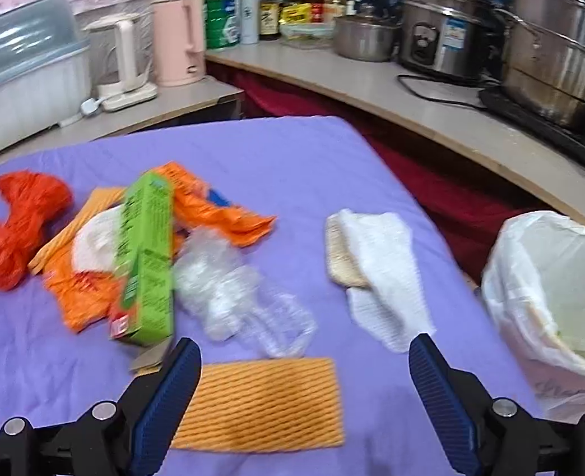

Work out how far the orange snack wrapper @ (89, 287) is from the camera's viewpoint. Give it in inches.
10.0 inches.

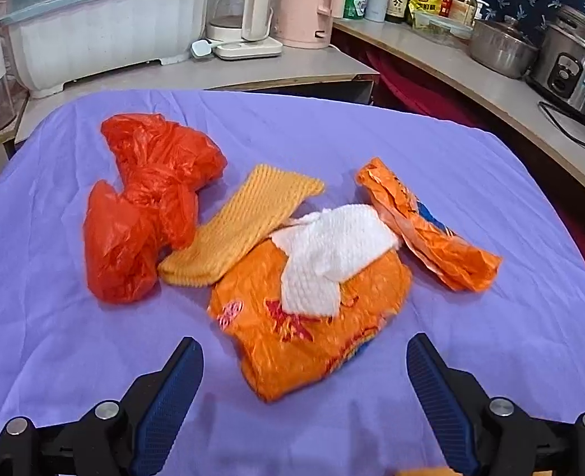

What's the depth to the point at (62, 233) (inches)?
9.3 inches.

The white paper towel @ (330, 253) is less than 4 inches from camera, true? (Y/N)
N.

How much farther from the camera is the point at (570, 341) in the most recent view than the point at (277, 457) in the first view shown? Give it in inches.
1.4 inches.

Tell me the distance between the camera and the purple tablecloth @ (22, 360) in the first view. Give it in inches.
8.3 inches.

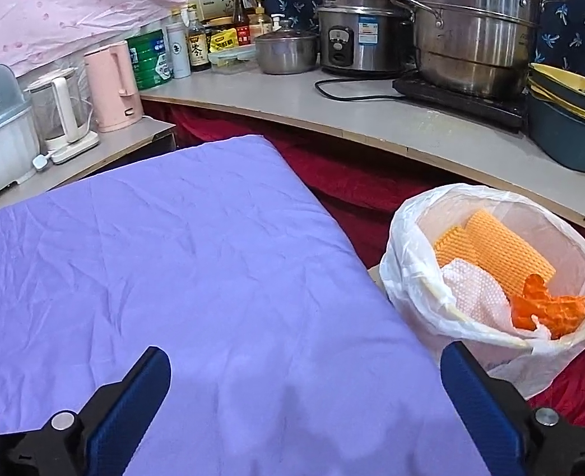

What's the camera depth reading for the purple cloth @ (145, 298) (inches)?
12.6 inches.

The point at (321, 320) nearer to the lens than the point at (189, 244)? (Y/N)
Y.

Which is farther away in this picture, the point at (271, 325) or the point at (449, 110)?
The point at (449, 110).

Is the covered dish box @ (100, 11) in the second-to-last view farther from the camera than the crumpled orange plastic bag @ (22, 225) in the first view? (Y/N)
Y.

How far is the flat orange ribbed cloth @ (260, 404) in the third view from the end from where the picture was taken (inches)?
7.8 inches.

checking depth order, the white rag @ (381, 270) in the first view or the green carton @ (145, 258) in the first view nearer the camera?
The green carton.

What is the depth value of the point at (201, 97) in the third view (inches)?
30.4 inches.

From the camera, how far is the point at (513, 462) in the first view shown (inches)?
1.9 inches.

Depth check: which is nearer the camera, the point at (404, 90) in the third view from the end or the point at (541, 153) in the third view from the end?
The point at (541, 153) in the third view from the end.

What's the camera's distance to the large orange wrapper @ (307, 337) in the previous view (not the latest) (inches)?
7.2 inches.

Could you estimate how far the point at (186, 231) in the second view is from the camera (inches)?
7.3 inches.

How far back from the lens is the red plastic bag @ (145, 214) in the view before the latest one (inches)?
7.9 inches.

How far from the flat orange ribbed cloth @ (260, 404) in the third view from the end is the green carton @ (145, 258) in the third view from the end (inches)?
5.2 inches.

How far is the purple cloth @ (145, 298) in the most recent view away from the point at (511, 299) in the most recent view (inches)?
13.6 inches.

